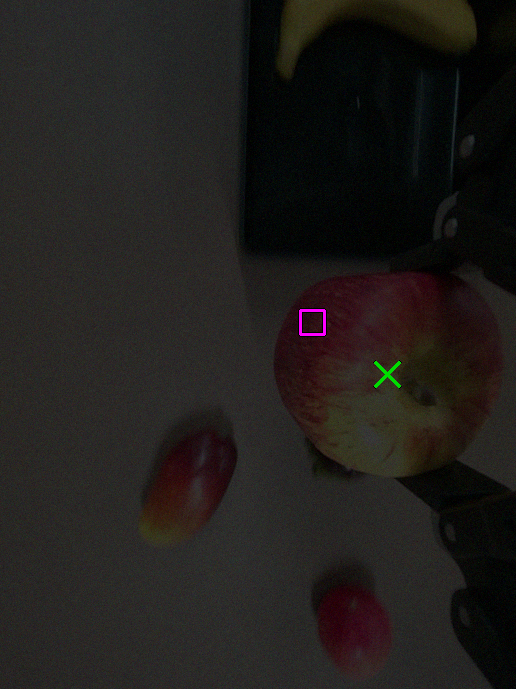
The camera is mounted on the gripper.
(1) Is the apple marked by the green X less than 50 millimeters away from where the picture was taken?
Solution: No.
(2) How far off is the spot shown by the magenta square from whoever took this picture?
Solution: Approximately 131 millimeters.
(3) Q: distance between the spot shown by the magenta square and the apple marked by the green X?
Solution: Approximately 28 millimeters.
